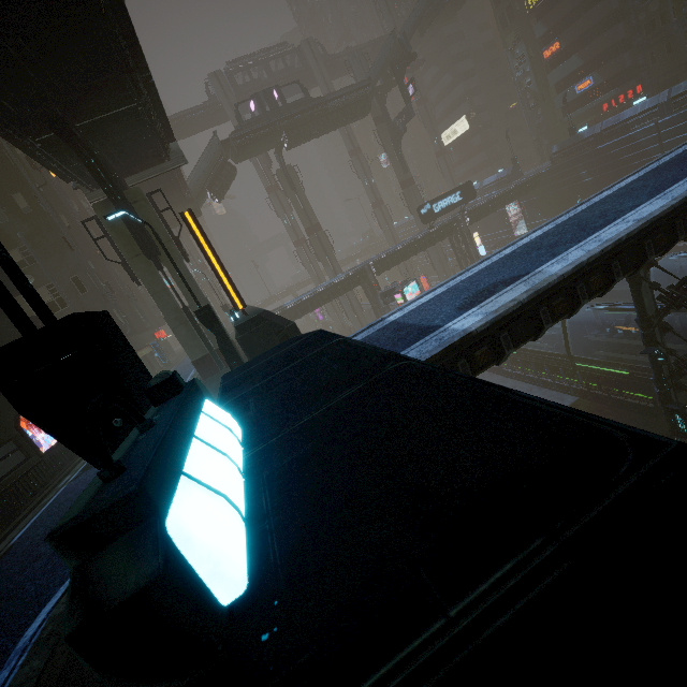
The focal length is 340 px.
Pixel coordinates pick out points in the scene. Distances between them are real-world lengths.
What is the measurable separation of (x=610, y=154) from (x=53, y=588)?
167 feet

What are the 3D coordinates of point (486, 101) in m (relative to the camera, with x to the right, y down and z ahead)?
(26.14, -44.15, 62.66)

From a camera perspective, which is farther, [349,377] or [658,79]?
[658,79]

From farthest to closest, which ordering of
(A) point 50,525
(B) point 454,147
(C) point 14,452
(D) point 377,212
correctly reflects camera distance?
(B) point 454,147 > (D) point 377,212 > (C) point 14,452 > (A) point 50,525

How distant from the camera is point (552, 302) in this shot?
900 cm

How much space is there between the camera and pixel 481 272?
36.3 feet

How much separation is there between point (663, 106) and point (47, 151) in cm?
4646

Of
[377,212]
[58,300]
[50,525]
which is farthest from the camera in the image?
[377,212]

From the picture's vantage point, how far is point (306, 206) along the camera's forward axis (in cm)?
4584

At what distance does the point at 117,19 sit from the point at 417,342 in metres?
13.5

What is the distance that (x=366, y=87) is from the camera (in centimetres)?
4059

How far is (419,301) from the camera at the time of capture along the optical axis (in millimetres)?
11422

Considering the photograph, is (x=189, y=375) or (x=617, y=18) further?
(x=617, y=18)

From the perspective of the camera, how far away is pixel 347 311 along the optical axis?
4928 cm

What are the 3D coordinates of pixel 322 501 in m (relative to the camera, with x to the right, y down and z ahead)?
(-0.07, 0.49, 1.07)

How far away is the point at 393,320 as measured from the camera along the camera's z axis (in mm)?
10719

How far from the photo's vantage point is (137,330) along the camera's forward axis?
3097 centimetres

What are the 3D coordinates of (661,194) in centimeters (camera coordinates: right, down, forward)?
(885, -413, 955)

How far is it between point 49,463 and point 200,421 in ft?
52.6

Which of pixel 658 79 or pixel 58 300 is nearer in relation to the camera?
pixel 58 300

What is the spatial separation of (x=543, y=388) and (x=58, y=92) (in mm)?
28970

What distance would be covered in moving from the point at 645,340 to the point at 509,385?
12154 millimetres

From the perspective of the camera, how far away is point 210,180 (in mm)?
37438
